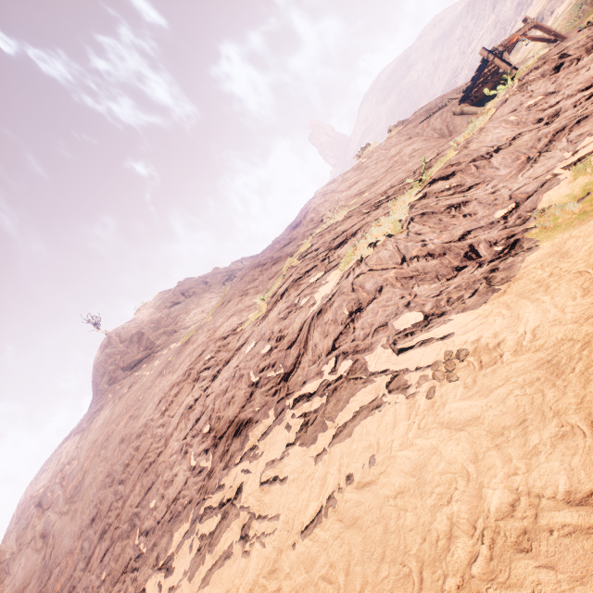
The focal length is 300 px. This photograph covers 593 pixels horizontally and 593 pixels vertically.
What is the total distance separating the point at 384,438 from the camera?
328cm

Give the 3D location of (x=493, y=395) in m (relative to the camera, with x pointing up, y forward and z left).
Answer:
(-0.87, 2.61, -1.73)

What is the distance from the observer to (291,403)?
571cm

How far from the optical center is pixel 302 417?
16.5ft

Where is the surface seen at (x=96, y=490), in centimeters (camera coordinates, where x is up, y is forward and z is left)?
(-925, 1413, 952)

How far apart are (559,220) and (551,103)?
465 centimetres

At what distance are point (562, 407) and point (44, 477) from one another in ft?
93.4

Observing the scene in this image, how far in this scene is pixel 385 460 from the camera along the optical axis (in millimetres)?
3033

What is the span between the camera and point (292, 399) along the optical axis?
5.80 m

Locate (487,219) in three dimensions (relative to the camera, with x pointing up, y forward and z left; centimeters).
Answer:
(138, 528, -341)

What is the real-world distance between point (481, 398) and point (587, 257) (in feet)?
6.57

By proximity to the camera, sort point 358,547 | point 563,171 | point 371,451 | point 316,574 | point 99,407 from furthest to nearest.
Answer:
point 99,407 → point 563,171 → point 371,451 → point 316,574 → point 358,547

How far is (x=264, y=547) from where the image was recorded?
3.62 m

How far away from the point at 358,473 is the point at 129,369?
2945 cm

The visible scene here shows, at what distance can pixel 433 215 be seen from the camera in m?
6.02

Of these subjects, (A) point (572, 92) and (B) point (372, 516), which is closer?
(B) point (372, 516)

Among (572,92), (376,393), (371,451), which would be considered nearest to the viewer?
(371,451)

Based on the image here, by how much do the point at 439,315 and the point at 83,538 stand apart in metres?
17.5

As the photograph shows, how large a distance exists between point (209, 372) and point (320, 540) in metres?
8.66

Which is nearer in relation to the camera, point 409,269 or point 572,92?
point 409,269

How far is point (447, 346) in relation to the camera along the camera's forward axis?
3.66 metres

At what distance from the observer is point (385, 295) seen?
5.34m

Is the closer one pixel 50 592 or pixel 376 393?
pixel 376 393
